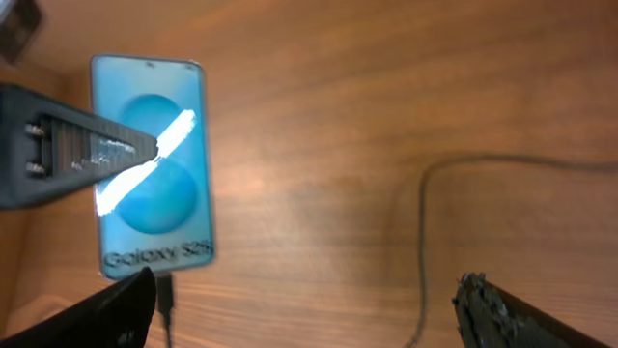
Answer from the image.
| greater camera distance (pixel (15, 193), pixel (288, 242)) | pixel (288, 242) |
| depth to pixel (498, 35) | 15 in |
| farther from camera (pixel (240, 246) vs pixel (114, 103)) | pixel (240, 246) |
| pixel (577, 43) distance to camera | 13 in |
